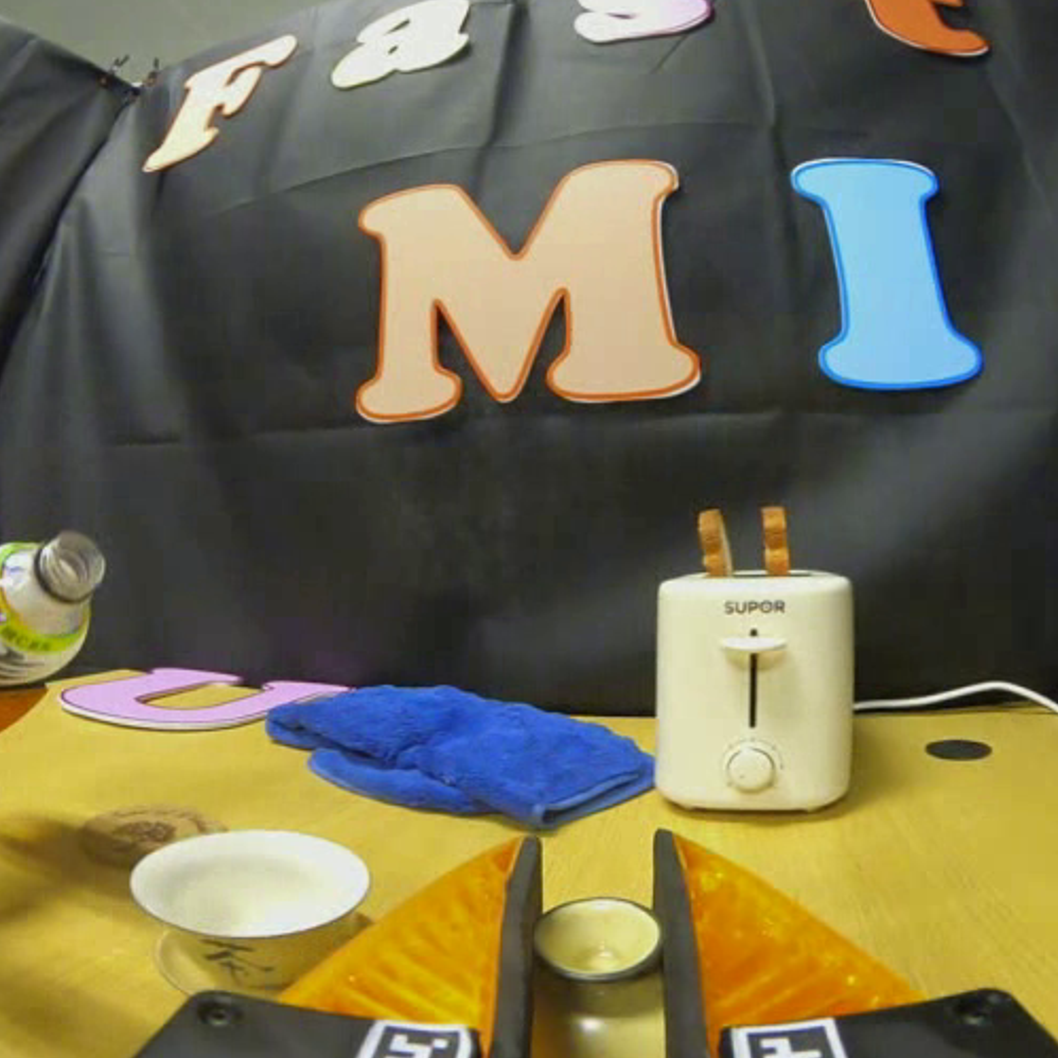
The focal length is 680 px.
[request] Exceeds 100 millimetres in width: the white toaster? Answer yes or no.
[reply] Yes
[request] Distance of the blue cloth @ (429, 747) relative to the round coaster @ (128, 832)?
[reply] 245 millimetres
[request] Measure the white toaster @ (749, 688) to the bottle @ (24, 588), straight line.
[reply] Around 419 millimetres.
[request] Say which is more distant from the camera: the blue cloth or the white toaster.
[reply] The blue cloth lies farther out.
